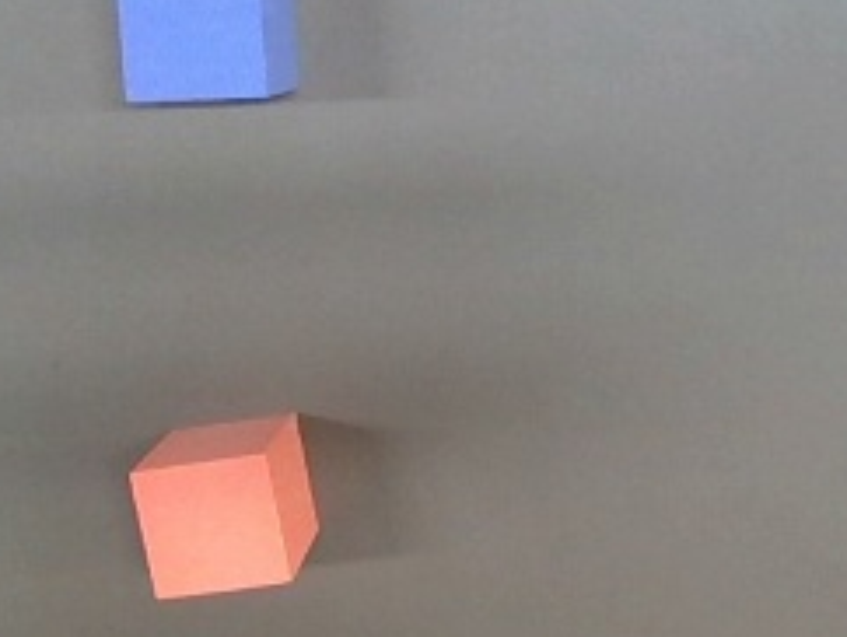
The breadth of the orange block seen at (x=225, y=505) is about 7.6cm.
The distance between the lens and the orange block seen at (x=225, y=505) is 59.1cm.
